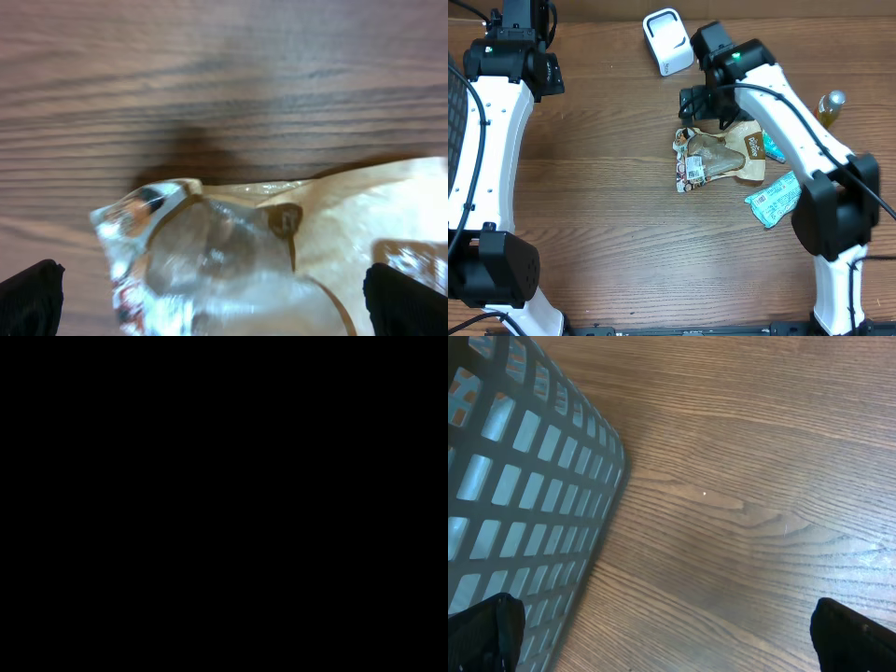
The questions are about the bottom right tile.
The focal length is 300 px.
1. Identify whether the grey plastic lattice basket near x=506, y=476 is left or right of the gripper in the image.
left
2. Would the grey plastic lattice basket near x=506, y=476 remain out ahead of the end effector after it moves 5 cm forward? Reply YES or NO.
YES
